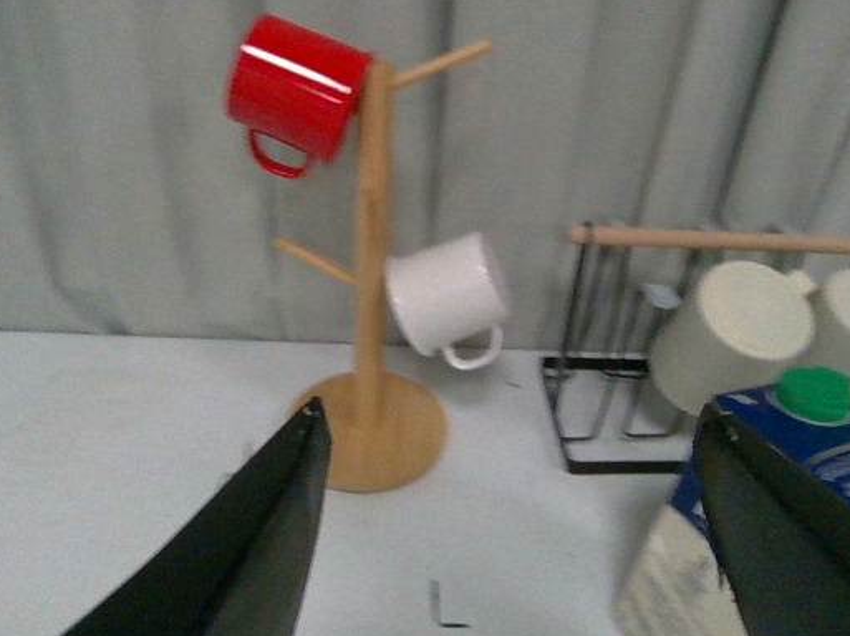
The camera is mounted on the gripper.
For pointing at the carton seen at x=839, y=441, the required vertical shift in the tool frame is down.
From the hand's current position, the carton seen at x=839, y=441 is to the right.
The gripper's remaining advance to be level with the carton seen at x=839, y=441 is 0.116 meters.
